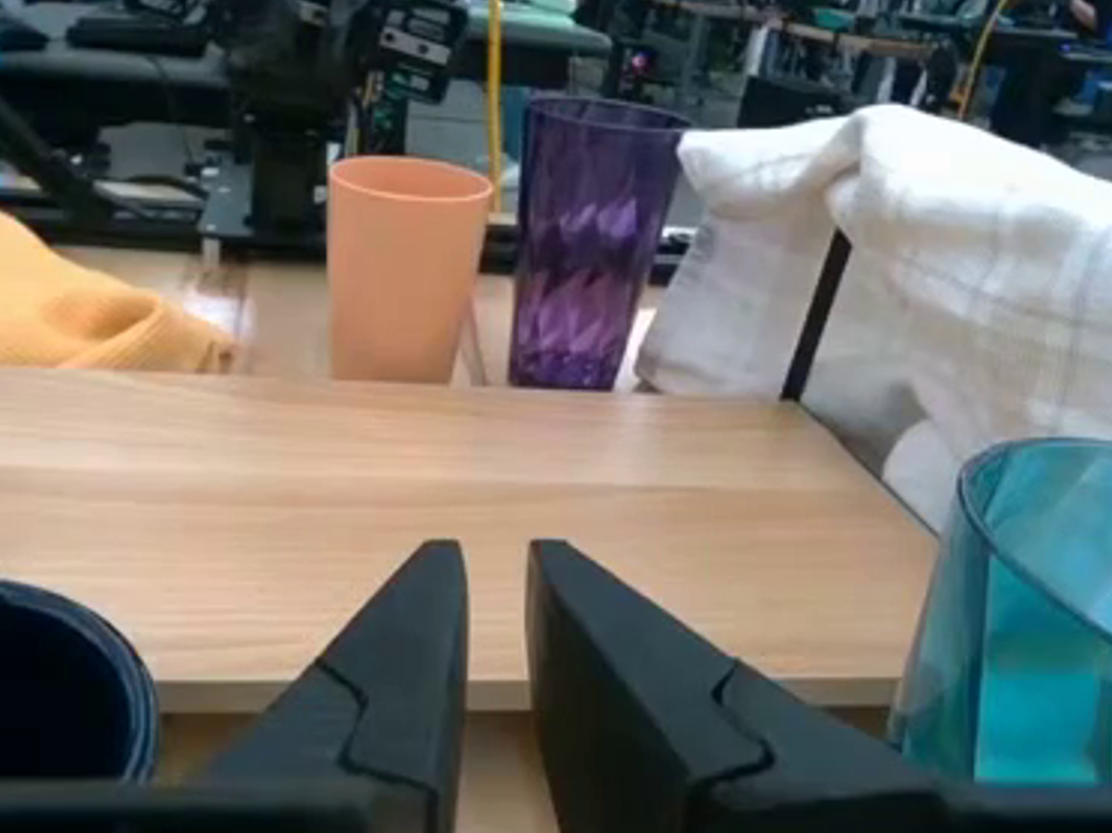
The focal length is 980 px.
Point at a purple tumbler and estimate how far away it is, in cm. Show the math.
Position in the image: (597, 160)
Opposite edges: (519, 238), (656, 252)
Size in pixels = √((656 - 519)² + (252 - 238)²) = 138 px
Physical size ≈ 7.3 cm
Distance = focal length × physical size / size in pixels = 980 × 7.3 / 138 = 51.8 cm
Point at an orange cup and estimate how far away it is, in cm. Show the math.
Position in the image: (427, 283)
Opposite edges: (327, 265), (474, 272)
Size in pixels = √((474 - 327)² + (272 - 265)²) = 147 px
Physical size ≈ 6.8 cm
Distance = focal length × physical size / size in pixels = 980 × 6.8 / 147 = 45.3 cm
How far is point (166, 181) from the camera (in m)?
0.846
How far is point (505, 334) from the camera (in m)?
0.645
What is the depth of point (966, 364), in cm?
35.7
